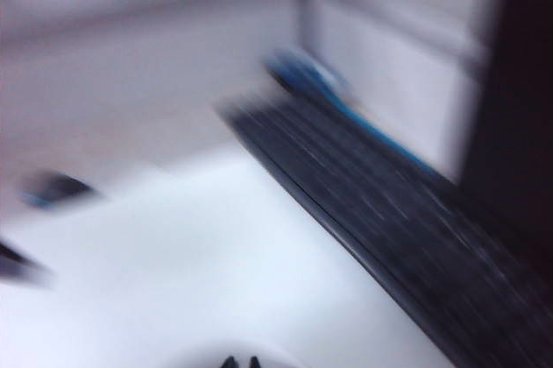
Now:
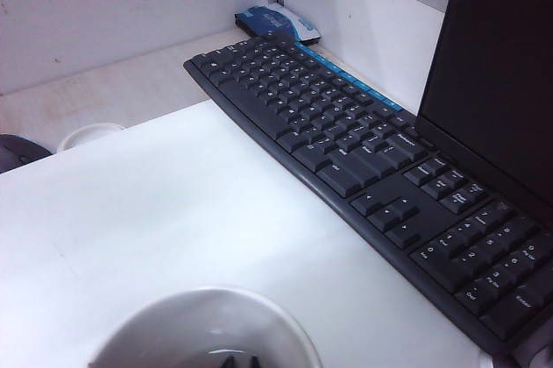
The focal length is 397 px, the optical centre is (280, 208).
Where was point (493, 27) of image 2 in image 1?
[527, 114]
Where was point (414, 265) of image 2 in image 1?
[447, 334]
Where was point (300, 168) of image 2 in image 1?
[334, 226]
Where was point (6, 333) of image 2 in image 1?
out of view
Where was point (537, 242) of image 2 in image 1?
out of view
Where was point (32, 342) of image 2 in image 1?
out of view
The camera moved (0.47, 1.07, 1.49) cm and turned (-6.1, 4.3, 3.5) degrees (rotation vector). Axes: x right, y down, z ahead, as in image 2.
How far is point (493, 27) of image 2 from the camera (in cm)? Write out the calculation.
In image 1: (527, 114)
Lens distortion: small
Corrected for the turn = (527, 114) rotated by (6.1, -4.3, -3.5) degrees = (487, 59)
Parallax in y = 59 - 27 = 32 px
Pixels from centre = 59 - 208 = -149 px
Depth = (focal length × move down - pixels from centre × move ahead) / parallax = (397 × 1.07 - (-149) × 1.49) / 32 = (424.79 - (-222.01)) / 32 = 646.8 / 32 = 20.2 cm
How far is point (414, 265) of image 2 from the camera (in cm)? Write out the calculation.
In image 1: (447, 334)
Lens distortion: small
Corrected for the turn = (447, 334) rotated by (6.1, -4.3, -3.5) degrees = (415, 277)
Parallax in y = 277 - 265 = 12 px
Pixels from centre = 277 - 208 = 69 px
Depth = (focal length × move down - pixels from centre × move ahead) / parallax = (397 × 1.07 - 69 × 1.49) / 12 = (424.79 - 102.81) / 12 = 321.98 / 12 = 26.8 cm
